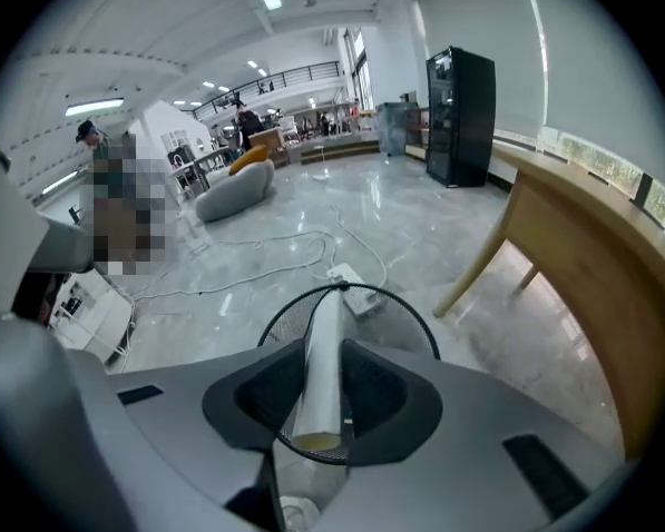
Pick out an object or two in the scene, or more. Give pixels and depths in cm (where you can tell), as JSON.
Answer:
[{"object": "tube", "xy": [323, 356]}, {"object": "power strip", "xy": [361, 301], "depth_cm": 50.7}, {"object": "bin", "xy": [398, 303]}]

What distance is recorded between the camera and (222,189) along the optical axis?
1159mm

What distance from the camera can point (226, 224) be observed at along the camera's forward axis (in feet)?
4.155

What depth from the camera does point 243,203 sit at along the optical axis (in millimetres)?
1357

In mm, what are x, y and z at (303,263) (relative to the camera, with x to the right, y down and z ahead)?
(-127, -12, 728)

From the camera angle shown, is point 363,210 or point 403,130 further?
point 403,130

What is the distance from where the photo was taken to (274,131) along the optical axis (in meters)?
2.492

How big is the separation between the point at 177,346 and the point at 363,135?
3.838 meters

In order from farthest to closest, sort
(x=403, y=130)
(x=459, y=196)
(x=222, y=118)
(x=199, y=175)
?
(x=222, y=118), (x=199, y=175), (x=403, y=130), (x=459, y=196)

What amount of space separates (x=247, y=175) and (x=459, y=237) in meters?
1.540

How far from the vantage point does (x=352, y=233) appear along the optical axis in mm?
840

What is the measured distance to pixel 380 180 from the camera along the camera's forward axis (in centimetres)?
139.5

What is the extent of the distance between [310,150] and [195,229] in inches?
96.11

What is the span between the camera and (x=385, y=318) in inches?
19.04

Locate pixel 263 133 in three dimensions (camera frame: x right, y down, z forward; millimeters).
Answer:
(-1258, -2458, 2462)

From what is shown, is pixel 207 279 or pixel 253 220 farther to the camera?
pixel 253 220

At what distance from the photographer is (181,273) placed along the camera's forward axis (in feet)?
2.806

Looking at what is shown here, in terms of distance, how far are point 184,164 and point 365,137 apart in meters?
4.168
